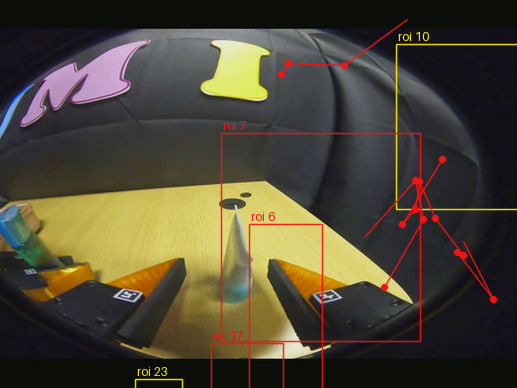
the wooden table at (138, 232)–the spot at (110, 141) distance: 0.299 m
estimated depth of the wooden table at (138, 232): 0.231 m
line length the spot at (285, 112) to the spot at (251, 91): 0.126 m
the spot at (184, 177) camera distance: 0.441 m
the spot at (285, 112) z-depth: 0.426 m
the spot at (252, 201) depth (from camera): 0.407 m
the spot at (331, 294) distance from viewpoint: 0.068 m
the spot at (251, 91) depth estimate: 0.353 m
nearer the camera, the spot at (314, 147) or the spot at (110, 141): the spot at (110, 141)
